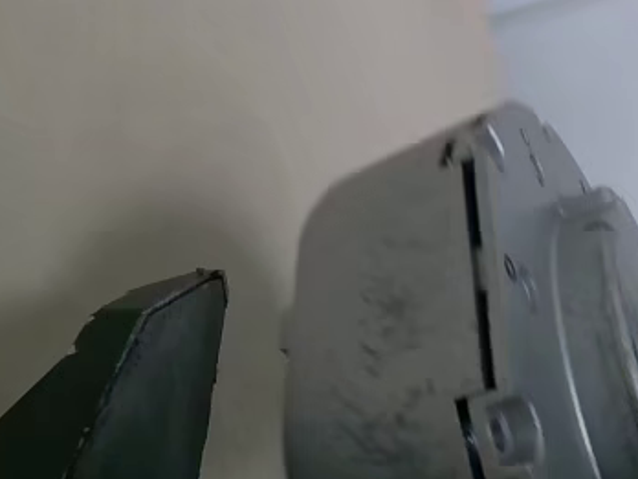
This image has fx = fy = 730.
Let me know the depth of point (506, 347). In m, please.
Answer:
approximately 0.075 m
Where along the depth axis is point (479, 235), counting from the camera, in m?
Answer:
approximately 0.084 m
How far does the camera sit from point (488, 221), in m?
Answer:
approximately 0.085 m
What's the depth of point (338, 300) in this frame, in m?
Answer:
approximately 0.091 m
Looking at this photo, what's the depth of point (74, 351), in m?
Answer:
approximately 0.080 m
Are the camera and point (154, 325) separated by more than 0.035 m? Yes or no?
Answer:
yes
